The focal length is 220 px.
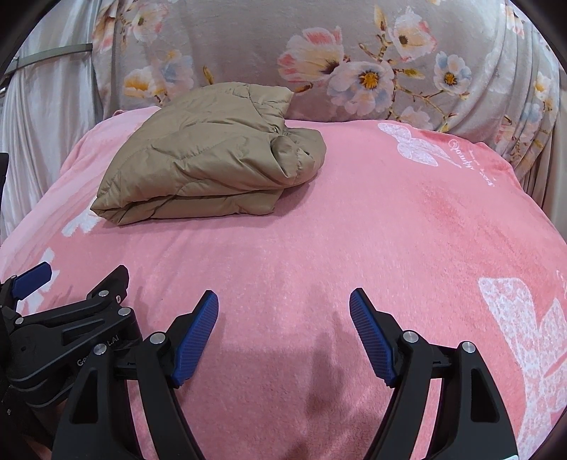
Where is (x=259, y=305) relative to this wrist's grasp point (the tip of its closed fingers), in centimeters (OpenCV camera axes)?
(-2.0, 1.2, 2.3)

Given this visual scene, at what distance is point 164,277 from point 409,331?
18.2 centimetres

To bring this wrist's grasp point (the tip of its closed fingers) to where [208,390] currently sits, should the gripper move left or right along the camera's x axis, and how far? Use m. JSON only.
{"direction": "left", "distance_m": 0.047}

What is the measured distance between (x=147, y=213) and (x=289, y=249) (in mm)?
165

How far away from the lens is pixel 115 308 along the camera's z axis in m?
0.08

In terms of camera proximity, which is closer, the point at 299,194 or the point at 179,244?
the point at 179,244

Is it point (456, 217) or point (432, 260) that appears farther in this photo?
point (456, 217)

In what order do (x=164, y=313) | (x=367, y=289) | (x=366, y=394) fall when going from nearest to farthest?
(x=366, y=394) < (x=164, y=313) < (x=367, y=289)

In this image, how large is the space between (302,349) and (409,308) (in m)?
0.09

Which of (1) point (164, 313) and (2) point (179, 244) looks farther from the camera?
(2) point (179, 244)

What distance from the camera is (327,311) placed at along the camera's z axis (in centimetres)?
14.9

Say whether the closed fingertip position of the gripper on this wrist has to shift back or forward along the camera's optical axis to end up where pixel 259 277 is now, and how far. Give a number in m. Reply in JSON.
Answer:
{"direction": "forward", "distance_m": 0.043}

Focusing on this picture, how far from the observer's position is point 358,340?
13.0 cm

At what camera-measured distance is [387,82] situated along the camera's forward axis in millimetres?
483

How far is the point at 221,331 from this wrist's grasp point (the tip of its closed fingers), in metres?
0.05

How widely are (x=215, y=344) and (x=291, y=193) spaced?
200mm

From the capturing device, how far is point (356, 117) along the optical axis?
0.60 m

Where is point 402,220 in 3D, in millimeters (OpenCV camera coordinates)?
(138, -20, 233)

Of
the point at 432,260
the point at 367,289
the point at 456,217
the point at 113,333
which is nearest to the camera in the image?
the point at 113,333

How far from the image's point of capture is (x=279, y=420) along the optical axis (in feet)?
0.30

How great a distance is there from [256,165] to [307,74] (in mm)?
485

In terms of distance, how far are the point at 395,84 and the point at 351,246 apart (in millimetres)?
625

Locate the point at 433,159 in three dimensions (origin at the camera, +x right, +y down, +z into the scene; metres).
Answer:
(0.353, -0.188, 0.413)

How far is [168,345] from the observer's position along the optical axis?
67mm

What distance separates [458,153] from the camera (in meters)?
0.52

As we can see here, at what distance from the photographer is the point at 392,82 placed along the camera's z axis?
485 millimetres

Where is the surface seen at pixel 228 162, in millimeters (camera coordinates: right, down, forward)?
(-50, -66, 181)
